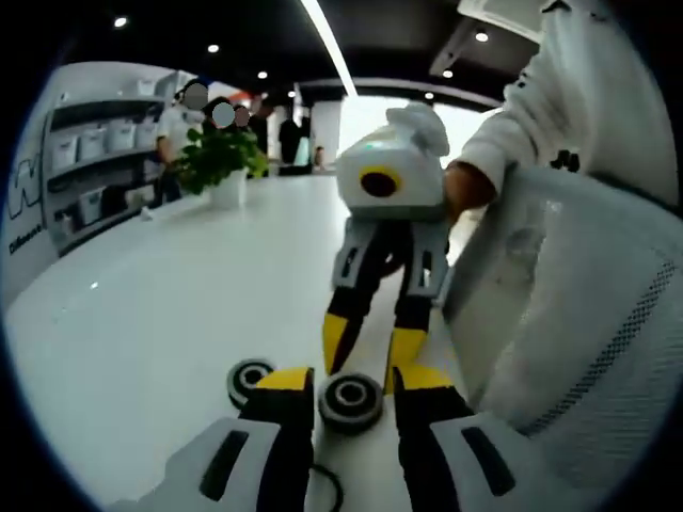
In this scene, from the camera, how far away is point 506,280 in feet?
0.621

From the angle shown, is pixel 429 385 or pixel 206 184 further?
pixel 206 184

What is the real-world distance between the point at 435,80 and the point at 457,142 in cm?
155.2

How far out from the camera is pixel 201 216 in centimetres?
62.2

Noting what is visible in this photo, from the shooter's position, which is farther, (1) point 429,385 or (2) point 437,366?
(2) point 437,366

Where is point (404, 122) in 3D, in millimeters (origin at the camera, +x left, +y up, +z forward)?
(-38, 95, 129)

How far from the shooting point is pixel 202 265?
12.34 inches

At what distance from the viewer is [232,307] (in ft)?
0.738

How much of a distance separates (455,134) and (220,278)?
546.5cm

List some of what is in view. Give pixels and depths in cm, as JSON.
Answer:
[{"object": "potted plant", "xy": [219, 160], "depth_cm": 58.3}]

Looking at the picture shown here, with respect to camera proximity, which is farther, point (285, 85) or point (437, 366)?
point (285, 85)

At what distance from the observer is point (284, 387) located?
3.30 inches

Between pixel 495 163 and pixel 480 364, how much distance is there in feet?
0.687

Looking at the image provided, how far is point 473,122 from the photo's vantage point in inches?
153.77

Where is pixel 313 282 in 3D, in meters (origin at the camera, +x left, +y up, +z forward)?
(0.045, -0.025, 0.284)

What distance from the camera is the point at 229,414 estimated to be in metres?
0.114

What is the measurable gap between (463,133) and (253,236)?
5.415 m

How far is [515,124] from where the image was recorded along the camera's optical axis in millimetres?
192
